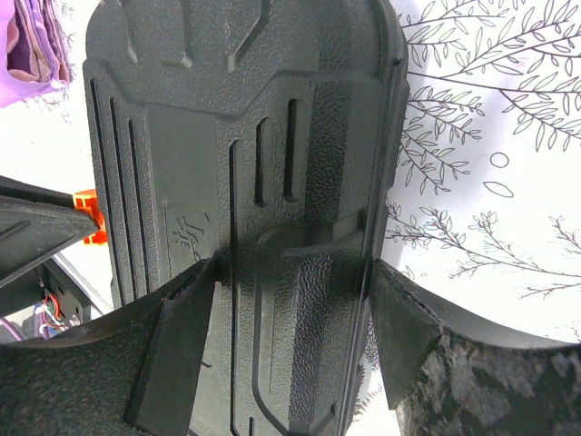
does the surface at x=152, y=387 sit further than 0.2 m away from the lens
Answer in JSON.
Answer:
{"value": false}
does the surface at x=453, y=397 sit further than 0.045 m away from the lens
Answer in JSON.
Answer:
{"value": true}
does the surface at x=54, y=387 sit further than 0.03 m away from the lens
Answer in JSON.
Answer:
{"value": true}
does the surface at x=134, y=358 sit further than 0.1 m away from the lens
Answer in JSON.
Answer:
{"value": false}
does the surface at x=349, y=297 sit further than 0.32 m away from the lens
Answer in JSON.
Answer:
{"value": false}
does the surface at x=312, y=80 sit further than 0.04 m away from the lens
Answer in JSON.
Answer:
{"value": true}
